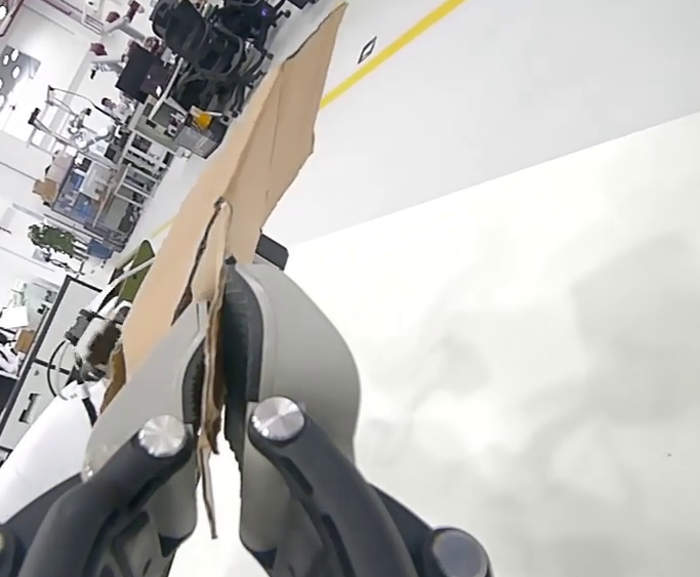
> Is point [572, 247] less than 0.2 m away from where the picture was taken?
No.
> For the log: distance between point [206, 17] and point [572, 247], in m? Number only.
3.454
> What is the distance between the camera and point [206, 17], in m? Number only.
3.124
